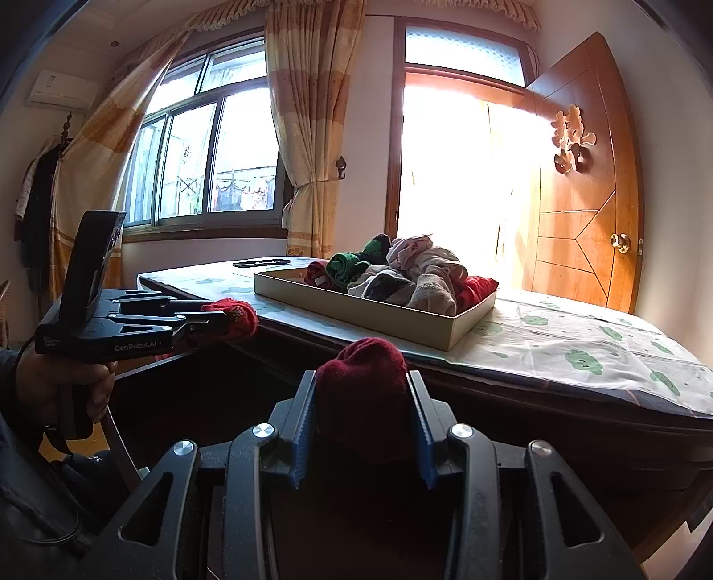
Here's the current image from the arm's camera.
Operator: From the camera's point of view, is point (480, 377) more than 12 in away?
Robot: Nope.
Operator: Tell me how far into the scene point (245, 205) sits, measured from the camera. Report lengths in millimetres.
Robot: Around 1501 mm.
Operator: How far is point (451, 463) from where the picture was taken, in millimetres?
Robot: Around 64 mm.
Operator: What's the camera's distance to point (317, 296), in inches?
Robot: Around 12.2 in.
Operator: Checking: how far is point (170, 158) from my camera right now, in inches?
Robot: Around 58.3 in.
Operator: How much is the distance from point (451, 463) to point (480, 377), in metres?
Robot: Around 0.138 m.
